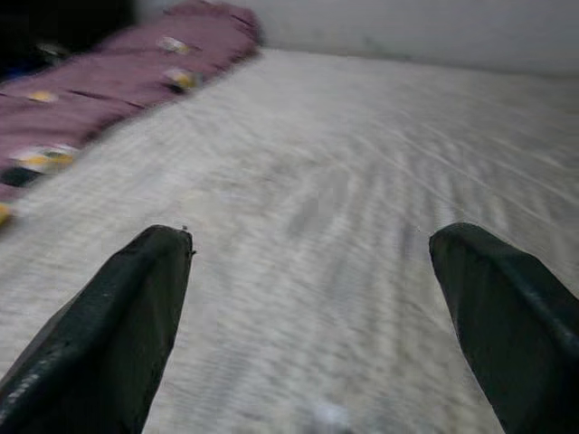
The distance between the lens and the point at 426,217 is 54.6 cm.
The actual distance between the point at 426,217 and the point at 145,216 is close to 41.2 cm.
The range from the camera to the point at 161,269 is 7.9 cm.
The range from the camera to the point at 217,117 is 84.7 cm.
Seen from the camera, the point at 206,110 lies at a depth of 87.7 cm.
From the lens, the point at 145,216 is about 54.1 cm away.
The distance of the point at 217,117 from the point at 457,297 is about 81.9 cm.
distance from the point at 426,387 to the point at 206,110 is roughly 74.5 cm
